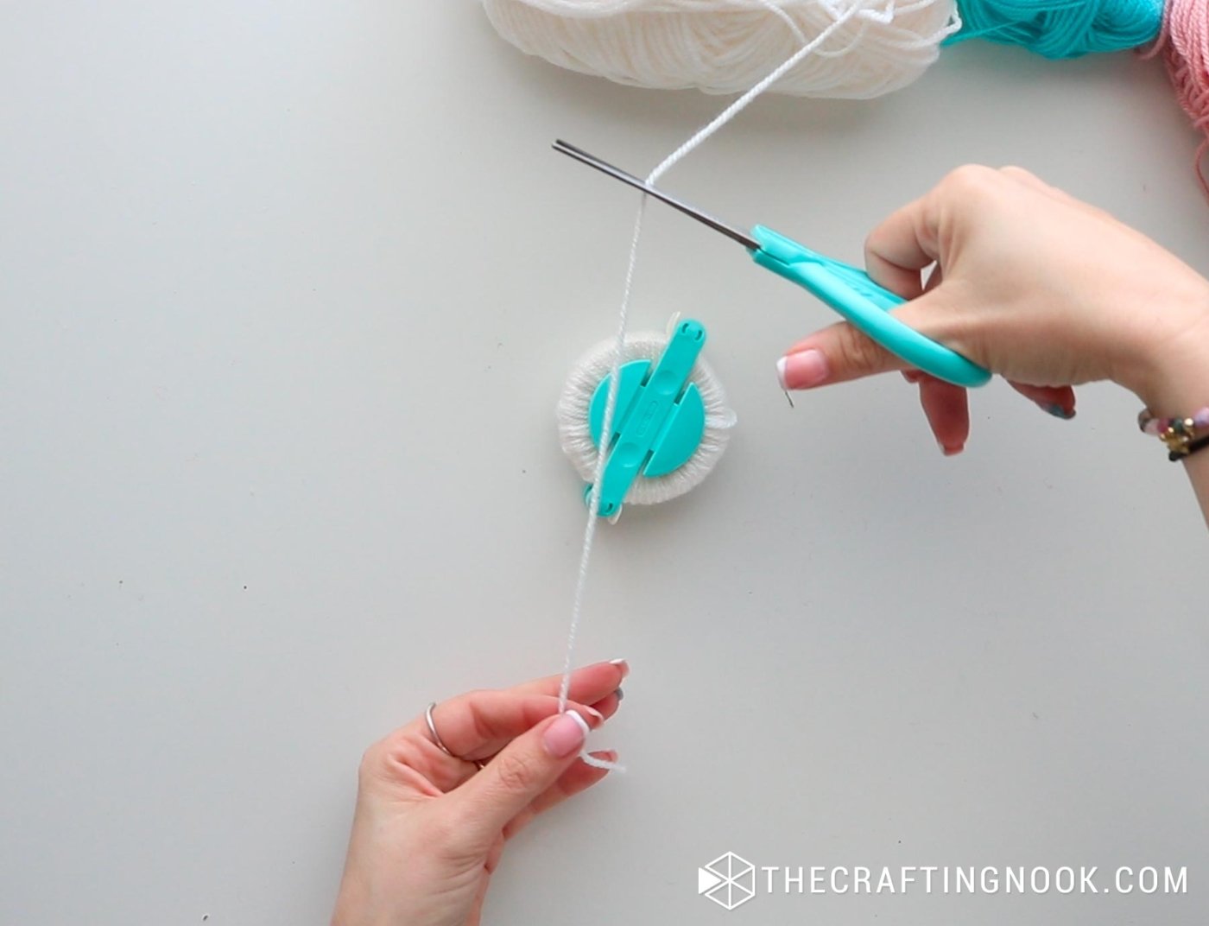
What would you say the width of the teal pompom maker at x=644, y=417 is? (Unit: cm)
6.2 centimetres
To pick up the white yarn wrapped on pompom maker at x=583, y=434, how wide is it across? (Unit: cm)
6.2 centimetres
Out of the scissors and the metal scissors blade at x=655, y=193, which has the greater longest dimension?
the scissors
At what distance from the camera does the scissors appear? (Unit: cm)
39.0 centimetres
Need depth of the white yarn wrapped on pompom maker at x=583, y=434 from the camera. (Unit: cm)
46.3 centimetres
